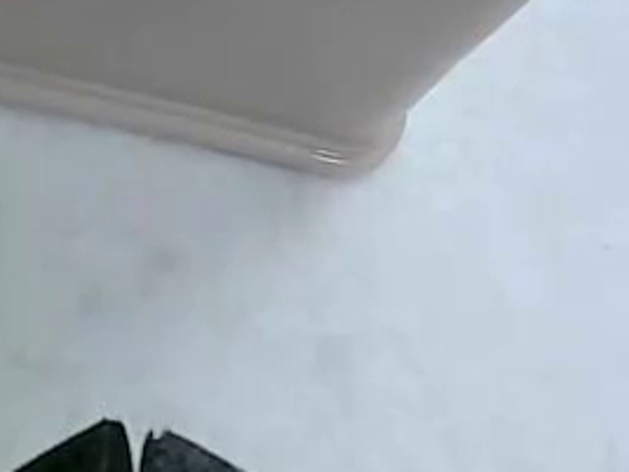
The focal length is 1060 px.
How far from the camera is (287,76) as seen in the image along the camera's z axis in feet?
0.641

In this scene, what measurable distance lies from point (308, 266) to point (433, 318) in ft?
0.094

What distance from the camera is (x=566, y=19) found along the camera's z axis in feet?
0.927

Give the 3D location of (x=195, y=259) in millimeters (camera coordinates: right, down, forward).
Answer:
(-23, 4, 203)

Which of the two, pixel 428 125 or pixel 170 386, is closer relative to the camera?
pixel 170 386

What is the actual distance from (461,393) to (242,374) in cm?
4.7

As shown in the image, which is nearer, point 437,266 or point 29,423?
point 29,423

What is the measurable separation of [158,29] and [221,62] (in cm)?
1.4

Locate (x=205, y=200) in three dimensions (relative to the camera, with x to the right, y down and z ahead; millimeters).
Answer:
(-22, -7, 209)

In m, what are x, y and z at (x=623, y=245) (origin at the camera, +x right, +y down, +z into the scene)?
(0.071, 0.003, 0.253)

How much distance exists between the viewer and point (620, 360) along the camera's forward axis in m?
0.236

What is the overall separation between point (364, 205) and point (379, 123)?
0.068 feet

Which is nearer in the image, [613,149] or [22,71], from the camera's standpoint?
[22,71]

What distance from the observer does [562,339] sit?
0.233 meters

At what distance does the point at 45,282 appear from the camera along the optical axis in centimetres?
18.8

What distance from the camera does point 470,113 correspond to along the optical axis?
0.253 m

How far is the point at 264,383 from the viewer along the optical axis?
0.197 meters

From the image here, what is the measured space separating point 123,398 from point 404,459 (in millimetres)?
56

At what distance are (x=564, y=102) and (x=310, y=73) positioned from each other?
9.5 centimetres

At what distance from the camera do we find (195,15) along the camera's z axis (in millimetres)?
179

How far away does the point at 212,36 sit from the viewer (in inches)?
7.28
